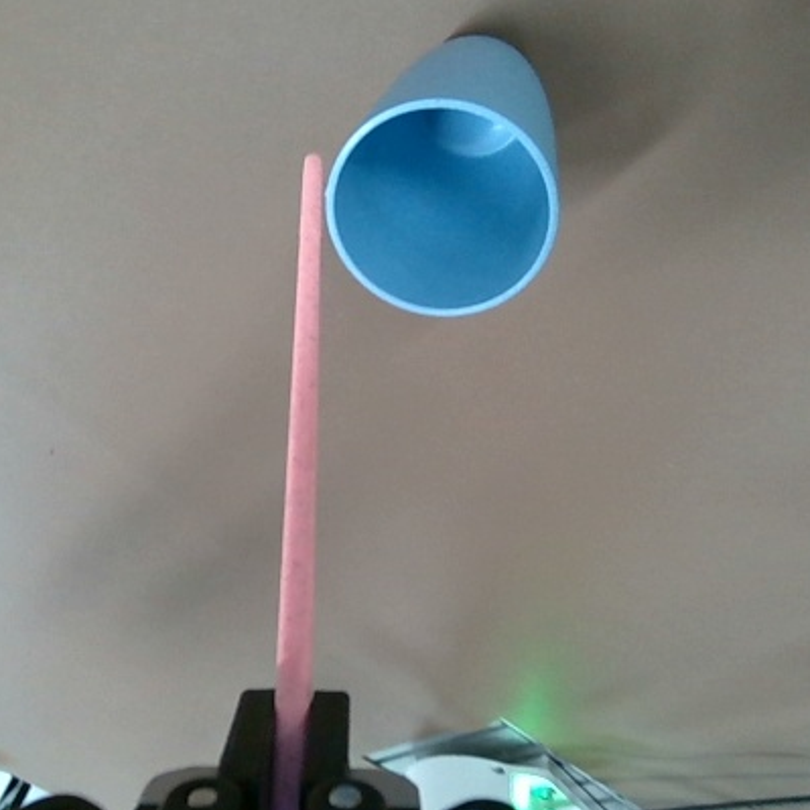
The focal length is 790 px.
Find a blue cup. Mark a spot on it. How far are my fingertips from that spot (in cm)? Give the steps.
Where the fingertips would meet: pixel (298, 739), depth ≈ 16.4 cm
Blue cup: pixel (441, 187), depth ≈ 32.7 cm
Ahead = object depth - fingertip depth = 32.7 - 16.4 = 16.3 cm
Right of the fingertips ≈ 4.9 cm
Down from the fingertips ≈ -17.1 cm
Straight-line distance = √(ahead² + right² + down²) = √(16.3² + 4.9² + (-17.1)²) = 24.1 cm
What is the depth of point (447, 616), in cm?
60.2
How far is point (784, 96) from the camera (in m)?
0.304
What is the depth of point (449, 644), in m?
0.628
